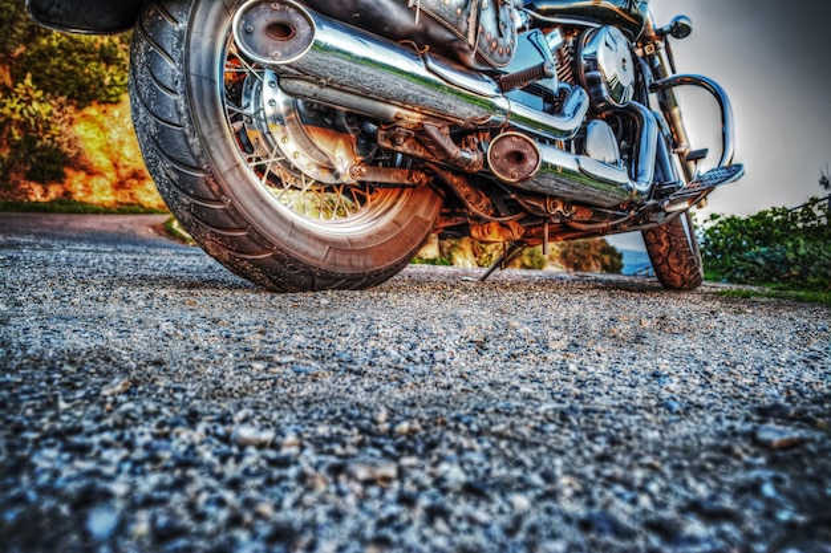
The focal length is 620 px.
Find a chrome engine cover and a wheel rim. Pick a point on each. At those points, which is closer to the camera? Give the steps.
Chrome engine cover: at (608, 68), depth ~ 143.4 cm
Wheel rim: at (299, 155), depth ~ 111.1 cm
Depths: 111.1 < 143.4
Closer to the camera: wheel rim
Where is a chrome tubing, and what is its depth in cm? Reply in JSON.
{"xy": [721, 104], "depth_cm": 156.4}
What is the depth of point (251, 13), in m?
0.915
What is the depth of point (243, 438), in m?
0.554
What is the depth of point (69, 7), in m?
1.019
